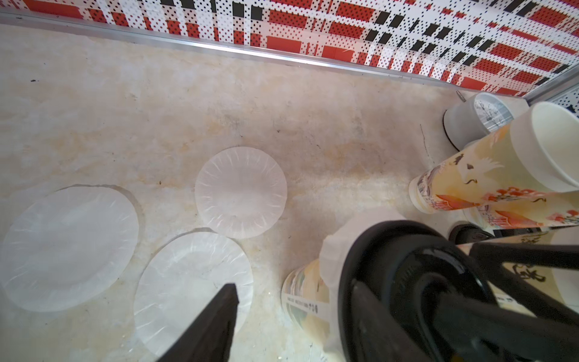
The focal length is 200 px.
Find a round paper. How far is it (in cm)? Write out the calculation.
Position in the image: (240, 185)
Edge pixels: (194, 192), (286, 192)
Span in the image = 286 − 194 = 92 px
Actual span ≈ 11.8 cm
Distance = focal length × actual span / span in the image = 200 × 11.8 / 92 = 25.7 cm
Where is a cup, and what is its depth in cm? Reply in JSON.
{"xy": [521, 162], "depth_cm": 19.3}
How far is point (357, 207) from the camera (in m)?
0.311
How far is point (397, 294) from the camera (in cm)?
9.1
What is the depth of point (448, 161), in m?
0.278
